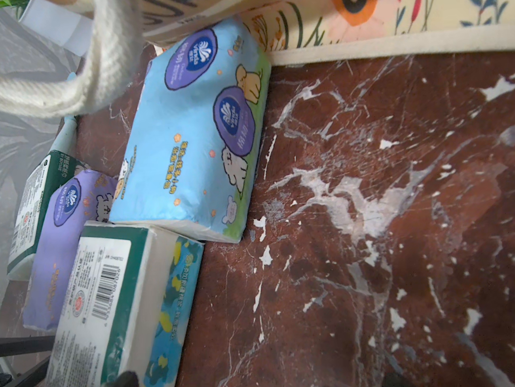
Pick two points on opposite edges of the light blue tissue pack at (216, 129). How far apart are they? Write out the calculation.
Physical size: about 9.4 cm
Opposite edges: (136, 113), (260, 138)
Size in pixels = sqrt((260 - 136)^2 + (138 - 113)^2) = 126 px
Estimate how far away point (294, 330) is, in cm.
15.6
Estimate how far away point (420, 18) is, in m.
0.15
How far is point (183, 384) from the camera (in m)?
0.20
